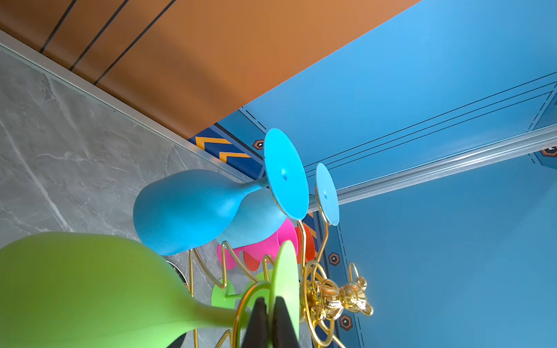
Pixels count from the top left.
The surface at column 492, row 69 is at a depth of 48 centimeters.
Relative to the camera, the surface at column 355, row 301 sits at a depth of 19 centimeters.
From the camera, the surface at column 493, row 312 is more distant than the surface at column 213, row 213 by 41 centimeters.
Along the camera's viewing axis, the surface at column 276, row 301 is 9 centimeters out.
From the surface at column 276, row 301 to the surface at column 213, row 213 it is 15 centimeters.
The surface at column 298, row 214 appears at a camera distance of 19 centimeters.
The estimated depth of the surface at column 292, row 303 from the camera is 11 centimeters.
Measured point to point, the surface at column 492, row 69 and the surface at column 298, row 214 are 55 centimeters apart.
